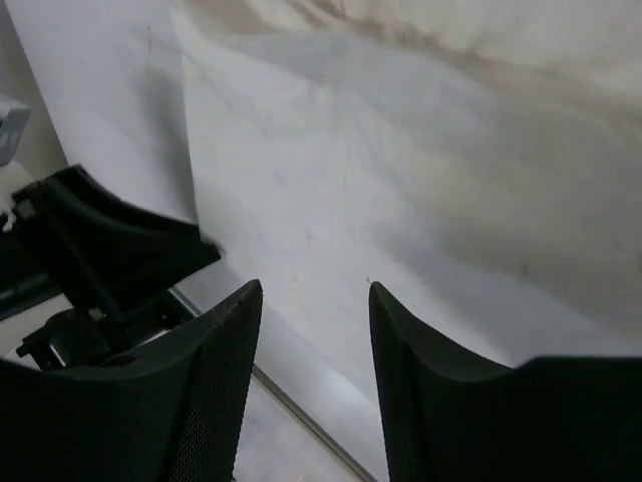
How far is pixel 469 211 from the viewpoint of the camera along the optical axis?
0.524 ft

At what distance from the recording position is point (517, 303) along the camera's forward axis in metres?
0.165

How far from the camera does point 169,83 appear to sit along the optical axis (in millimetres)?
277

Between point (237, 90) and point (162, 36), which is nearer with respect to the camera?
point (237, 90)

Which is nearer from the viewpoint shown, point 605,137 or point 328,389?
point 605,137

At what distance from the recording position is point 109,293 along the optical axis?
0.264 meters

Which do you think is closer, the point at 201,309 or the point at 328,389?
the point at 328,389

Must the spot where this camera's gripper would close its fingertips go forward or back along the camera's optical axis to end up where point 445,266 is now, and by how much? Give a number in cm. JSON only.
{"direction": "forward", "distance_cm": 3.2}

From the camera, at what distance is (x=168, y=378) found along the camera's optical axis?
6.6cm

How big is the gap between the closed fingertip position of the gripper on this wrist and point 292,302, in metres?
0.151

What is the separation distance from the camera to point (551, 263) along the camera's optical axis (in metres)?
0.146

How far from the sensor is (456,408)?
0.157ft

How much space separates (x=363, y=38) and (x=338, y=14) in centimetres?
1.6

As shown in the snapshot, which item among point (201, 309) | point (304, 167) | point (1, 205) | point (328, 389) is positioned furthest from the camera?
point (201, 309)

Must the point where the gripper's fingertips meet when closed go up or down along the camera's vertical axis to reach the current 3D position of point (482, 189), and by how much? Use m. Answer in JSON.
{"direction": "up", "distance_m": 0.038}

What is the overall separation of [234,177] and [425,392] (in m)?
0.233

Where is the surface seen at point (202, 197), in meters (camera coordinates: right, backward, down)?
(-0.104, -0.320, -0.033)

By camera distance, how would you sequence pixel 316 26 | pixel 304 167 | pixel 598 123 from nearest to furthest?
pixel 598 123
pixel 316 26
pixel 304 167

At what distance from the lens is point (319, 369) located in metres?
0.318

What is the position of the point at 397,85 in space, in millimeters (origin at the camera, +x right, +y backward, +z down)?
(27, -156, -61)

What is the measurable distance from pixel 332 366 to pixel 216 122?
0.194 meters

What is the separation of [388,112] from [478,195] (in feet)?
0.165

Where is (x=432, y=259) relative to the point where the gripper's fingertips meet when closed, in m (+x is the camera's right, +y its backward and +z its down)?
(0.054, -0.035, -0.009)

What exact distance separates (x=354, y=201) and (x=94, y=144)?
1.277 ft

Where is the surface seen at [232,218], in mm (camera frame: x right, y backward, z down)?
(-74, -300, -15)

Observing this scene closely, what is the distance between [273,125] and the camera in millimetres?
218

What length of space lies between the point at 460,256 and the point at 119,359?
5.46 inches
